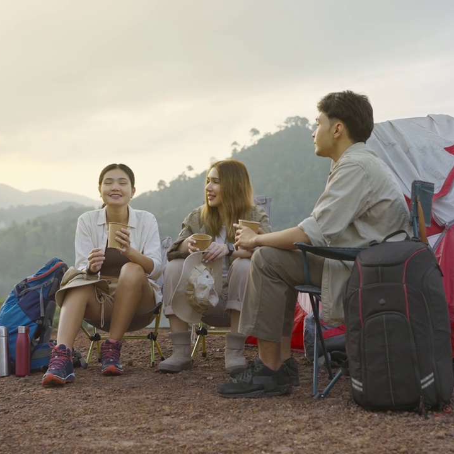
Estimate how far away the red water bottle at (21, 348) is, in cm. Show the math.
Endpoints: (23, 325), (22, 377)
Real size ≈ 29.8 cm
Apparent size = √((23 - 22)² + (377 - 325)²) = 52 px
Focal length ≈ 660 px
Depth = focal length × real size / apparent size = 660 × 29.8 / 52 = 378.2 cm
